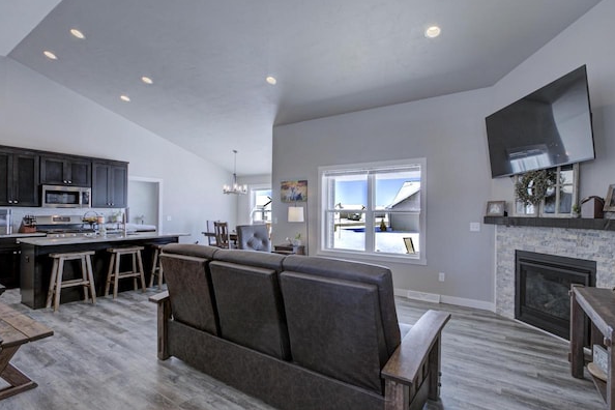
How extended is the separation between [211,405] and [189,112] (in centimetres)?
571

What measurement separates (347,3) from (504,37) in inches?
66.8

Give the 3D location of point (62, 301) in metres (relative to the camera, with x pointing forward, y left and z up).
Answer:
(4.27, 3.30, -1.31)

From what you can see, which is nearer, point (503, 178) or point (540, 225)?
point (540, 225)

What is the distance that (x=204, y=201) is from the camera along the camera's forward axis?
30.4 feet

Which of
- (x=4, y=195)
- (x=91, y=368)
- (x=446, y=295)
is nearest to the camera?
(x=91, y=368)

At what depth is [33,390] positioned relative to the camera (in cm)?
221

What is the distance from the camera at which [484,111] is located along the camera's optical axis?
4191mm

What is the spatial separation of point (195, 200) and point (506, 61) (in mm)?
7828

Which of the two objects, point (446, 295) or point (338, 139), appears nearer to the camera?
point (446, 295)

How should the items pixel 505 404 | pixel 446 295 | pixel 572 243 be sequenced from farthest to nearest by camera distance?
pixel 446 295 → pixel 572 243 → pixel 505 404

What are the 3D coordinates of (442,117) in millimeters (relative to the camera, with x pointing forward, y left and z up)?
(4506, -1935, 1249)

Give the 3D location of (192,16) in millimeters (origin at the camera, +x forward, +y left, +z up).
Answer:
(3697, 1332, 2181)

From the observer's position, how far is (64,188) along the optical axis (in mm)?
6207

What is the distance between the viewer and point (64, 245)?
14.1 ft

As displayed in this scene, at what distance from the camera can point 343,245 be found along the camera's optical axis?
18.4 feet

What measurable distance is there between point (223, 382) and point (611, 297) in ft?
8.94

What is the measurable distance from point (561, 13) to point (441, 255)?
118 inches

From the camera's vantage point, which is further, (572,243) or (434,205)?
(434,205)

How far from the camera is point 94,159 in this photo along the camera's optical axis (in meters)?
6.69

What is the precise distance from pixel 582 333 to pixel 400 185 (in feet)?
9.73

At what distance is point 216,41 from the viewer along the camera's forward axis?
4.09 meters

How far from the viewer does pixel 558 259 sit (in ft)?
10.6
